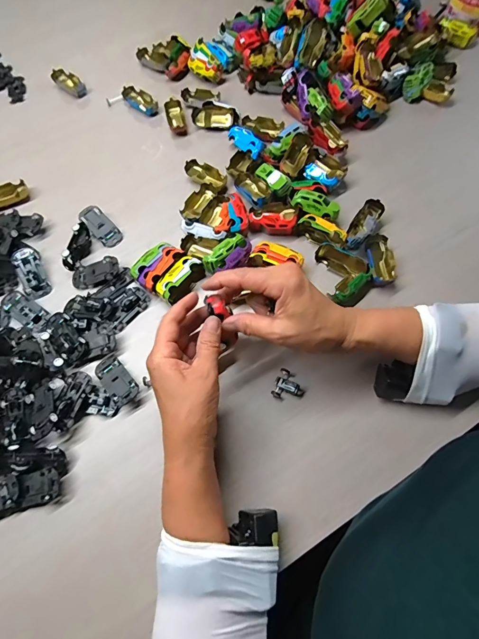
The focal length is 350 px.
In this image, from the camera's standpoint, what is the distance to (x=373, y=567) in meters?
0.23

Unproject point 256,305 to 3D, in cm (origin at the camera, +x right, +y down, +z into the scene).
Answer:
(1.7, -1.4, 36.0)

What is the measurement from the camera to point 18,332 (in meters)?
0.40

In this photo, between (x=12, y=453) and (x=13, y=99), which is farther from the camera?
(x=13, y=99)

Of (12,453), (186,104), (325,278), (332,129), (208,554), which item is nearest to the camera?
(208,554)

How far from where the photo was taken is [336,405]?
382mm

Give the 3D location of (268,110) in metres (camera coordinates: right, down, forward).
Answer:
(0.048, -0.345, 0.577)

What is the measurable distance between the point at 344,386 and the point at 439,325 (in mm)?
116

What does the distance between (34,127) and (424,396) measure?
2.272ft

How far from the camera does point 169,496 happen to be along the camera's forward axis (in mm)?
288

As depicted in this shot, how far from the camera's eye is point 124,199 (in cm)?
50.9

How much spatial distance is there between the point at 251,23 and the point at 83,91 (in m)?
0.30

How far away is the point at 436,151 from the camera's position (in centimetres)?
58.1

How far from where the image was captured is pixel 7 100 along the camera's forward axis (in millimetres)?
592

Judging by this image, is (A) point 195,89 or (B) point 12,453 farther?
(A) point 195,89

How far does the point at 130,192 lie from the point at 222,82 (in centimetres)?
27.6

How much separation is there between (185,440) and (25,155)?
0.53 m

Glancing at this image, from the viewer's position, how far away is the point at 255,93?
0.59 metres

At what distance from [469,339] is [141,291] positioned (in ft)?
1.19

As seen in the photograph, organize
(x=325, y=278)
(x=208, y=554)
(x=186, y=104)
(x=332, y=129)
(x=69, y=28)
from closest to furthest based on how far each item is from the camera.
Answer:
(x=208, y=554)
(x=325, y=278)
(x=332, y=129)
(x=186, y=104)
(x=69, y=28)

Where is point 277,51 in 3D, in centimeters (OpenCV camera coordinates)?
(6.3, -44.1, 57.3)

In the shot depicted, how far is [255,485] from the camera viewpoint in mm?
358

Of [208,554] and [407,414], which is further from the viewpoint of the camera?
[407,414]
